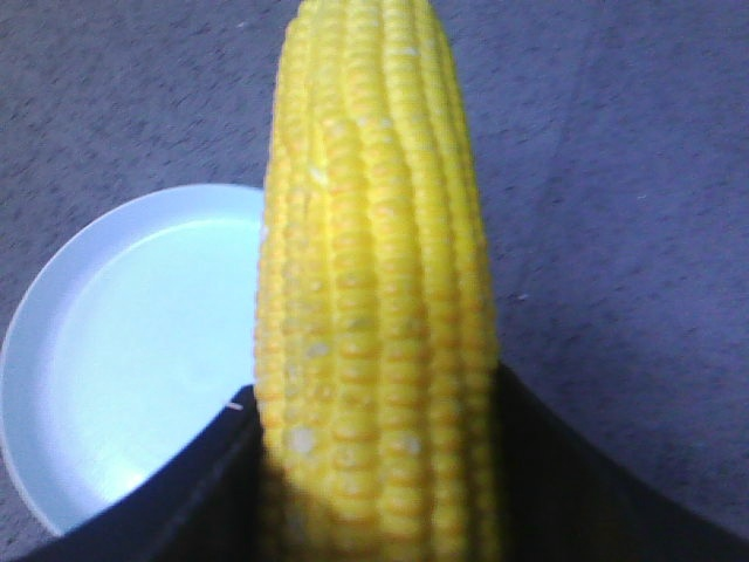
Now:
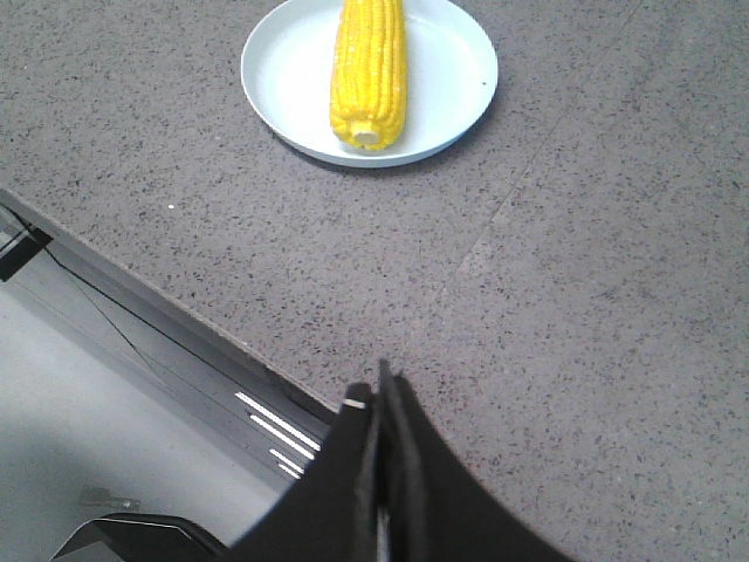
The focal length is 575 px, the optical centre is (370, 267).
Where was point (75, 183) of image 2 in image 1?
out of view
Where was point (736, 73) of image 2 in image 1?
[744, 201]
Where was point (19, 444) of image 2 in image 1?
out of view
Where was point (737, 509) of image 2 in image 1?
out of view
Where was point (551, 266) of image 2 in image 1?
out of view
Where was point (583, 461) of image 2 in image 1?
out of view
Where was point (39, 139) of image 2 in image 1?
out of view
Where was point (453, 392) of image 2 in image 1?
out of view
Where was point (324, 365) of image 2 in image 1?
out of view
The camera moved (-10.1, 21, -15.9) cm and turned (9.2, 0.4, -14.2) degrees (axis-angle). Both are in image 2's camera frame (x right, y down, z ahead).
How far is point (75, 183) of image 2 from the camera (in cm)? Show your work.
Same point in image 1: out of view, so can't triangulate
Depth ~ 38.2 cm
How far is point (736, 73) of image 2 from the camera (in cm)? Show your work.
Same point in image 1: (744, 201)
Lens distortion: small
With the camera's turn undone = (744, 201) rotated by (-9.2, -0.4, 14.2) degrees = (734, 386)
Disparity in y = 386 - 73 = 313 px
Pixels from centre = 386 - 267 = 119 px
Depth = (focal length * move down - pixels from centre * move ahead) / disparity = (575 * 21 - 119 * (-15.9)) / 313 = (12075 - (-1892.1)) / 313 = 13967.1 / 313 = 44.6 cm
